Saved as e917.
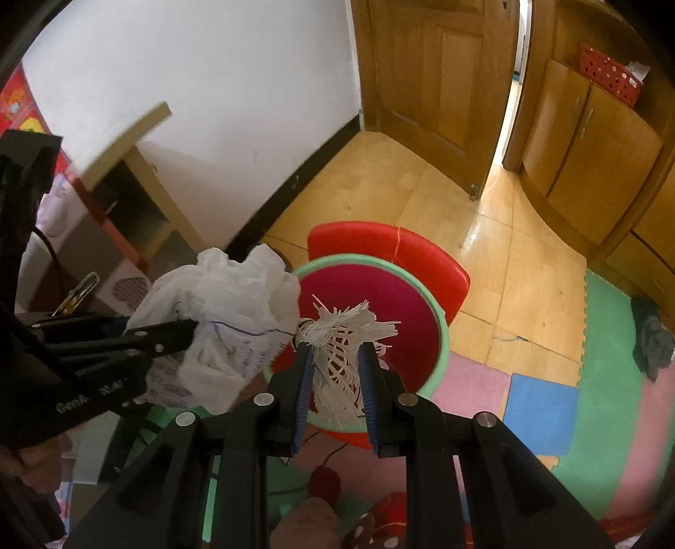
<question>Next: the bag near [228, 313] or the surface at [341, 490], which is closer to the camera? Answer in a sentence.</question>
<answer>Comparing the bag near [228, 313] with the surface at [341, 490], the nearer to the camera is the bag near [228, 313].</answer>
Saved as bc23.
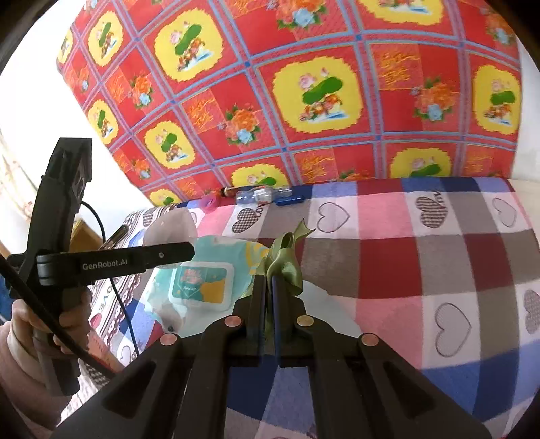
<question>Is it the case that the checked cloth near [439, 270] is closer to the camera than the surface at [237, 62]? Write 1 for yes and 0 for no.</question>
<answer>1</answer>
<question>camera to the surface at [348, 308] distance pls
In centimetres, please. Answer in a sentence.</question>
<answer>Relative to the camera, the surface at [348, 308] sits at a depth of 19.8 cm.</answer>
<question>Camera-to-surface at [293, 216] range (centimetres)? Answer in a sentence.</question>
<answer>From the lens, the surface at [293, 216] is about 31.9 cm away.</answer>
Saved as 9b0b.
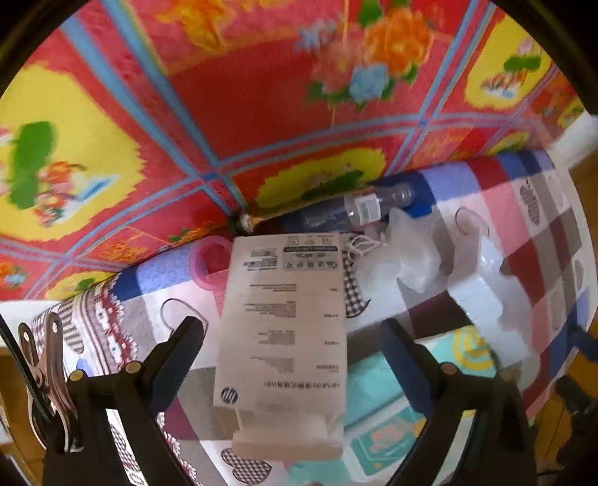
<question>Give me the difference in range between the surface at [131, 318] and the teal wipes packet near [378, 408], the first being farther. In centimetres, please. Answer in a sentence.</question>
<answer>Taking the teal wipes packet near [378, 408] as the reference, the surface at [131, 318] is farther away by 6.4 cm.</answer>
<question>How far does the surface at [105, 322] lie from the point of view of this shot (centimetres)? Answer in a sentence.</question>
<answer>Looking through the camera, the surface at [105, 322] is about 18.4 cm away.</answer>
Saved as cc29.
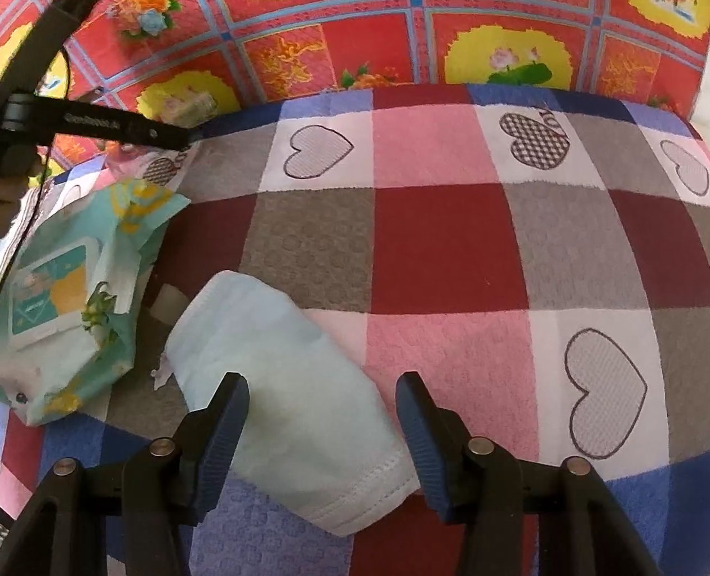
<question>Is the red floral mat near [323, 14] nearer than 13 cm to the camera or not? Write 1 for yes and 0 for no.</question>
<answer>0</answer>
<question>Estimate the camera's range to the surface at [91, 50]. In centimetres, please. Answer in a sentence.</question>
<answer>Along the camera's viewing axis, the surface at [91, 50] is 19.0 cm out.</answer>
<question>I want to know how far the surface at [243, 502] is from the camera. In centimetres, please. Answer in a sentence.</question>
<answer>The camera is separated from the surface at [243, 502] by 12.5 cm.</answer>
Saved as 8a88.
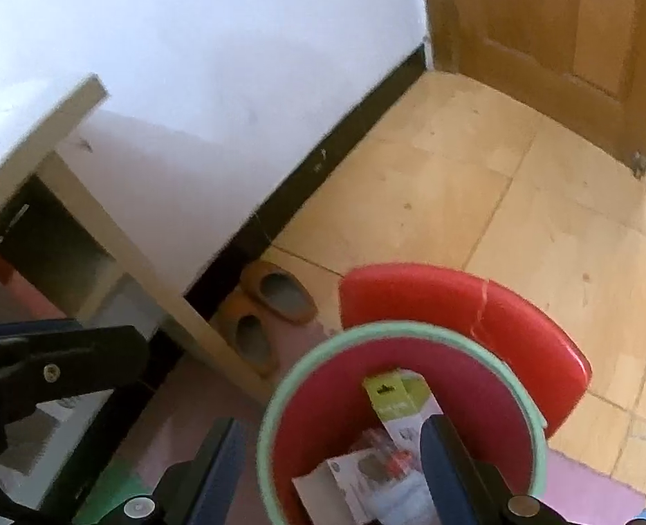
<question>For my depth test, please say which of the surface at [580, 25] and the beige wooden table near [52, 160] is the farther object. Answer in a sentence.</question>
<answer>Between the surface at [580, 25] and the beige wooden table near [52, 160], the one lying at greater depth is the surface at [580, 25].</answer>
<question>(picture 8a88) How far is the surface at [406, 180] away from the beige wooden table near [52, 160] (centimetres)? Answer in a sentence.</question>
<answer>distance from the surface at [406, 180] to the beige wooden table near [52, 160] is roughly 101.3 cm</answer>
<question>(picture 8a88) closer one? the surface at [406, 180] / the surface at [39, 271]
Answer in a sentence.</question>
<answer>Looking at the surface at [406, 180] and the surface at [39, 271], what sits nearer the lens is the surface at [39, 271].</answer>
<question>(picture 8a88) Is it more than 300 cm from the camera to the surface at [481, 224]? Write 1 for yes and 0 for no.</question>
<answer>0</answer>
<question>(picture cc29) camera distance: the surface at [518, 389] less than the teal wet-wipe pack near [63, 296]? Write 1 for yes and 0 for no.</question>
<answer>1</answer>
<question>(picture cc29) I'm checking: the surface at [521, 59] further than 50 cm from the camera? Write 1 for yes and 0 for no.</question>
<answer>0</answer>
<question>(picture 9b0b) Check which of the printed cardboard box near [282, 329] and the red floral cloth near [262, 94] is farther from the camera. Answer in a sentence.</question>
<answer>Seen from the camera, of the printed cardboard box near [282, 329] and the red floral cloth near [262, 94] the further one is the printed cardboard box.</answer>
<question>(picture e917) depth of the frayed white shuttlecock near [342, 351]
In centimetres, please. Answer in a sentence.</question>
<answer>The frayed white shuttlecock near [342, 351] appears at a camera distance of 13.8 cm.</answer>
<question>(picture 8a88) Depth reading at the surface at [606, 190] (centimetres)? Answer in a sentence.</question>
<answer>In camera coordinates, the surface at [606, 190] has a depth of 100.5 cm.</answer>
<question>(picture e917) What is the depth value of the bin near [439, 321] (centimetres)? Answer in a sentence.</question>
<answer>Relative to the camera, the bin near [439, 321] sits at a depth of 31.2 cm.</answer>
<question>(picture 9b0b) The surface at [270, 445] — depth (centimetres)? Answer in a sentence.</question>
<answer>The camera sees the surface at [270, 445] at a depth of 9.9 cm.</answer>
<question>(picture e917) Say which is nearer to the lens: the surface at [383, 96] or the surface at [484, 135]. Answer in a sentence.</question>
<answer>Looking at the surface at [383, 96] and the surface at [484, 135], the camera sits closer to the surface at [484, 135].</answer>
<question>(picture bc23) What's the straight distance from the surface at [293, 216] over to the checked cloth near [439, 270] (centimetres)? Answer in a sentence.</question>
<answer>The segment joining the surface at [293, 216] and the checked cloth near [439, 270] has a length of 22.2 cm.</answer>
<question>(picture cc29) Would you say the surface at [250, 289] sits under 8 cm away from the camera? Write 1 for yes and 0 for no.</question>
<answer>0</answer>
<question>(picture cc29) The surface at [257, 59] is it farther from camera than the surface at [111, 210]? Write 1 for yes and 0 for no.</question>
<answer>1</answer>
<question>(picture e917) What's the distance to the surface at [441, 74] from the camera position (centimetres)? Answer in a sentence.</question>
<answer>Seen from the camera, the surface at [441, 74] lies at a depth of 76.3 cm.</answer>
